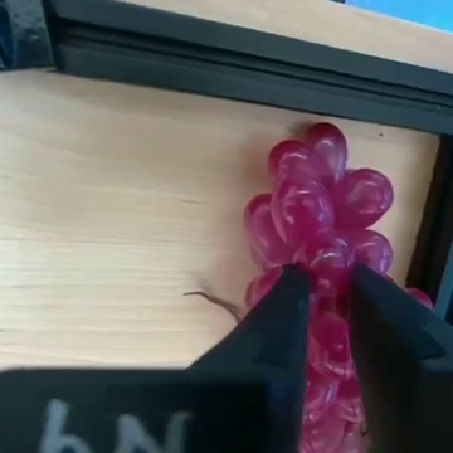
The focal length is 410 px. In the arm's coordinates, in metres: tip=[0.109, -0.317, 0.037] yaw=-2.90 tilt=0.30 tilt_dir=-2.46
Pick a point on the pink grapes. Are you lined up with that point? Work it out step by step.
Pink grapes: pixel (317, 239)
Going straight down, the gripper lands at: (314, 297)
Offset right in the picture ≈ 0.002 m
Offset up in the picture ≈ 0.014 m
Picture right, in the arm's axes = (cos(yaw), sin(yaw)) = (cos(-2.90), sin(-2.90)) = (-0.971, -0.239)
Picture up, in the arm's axes = (-sin(yaw), cos(yaw)) = (0.239, -0.971)
Move = offset right × picture right + offset up × picture up = 0.002 × (-0.971, -0.239) + 0.014 × (0.239, -0.971) = (0.001, -0.014) m
Goal = tip + move = (0.109, -0.317) + (0.001, -0.014) = (0.110, -0.331) m
Length of the move = √(0.001² + (-0.014)²) = 0.014 m
Lined up (within 0.02 m)? 0.014 < 0.02, so yes
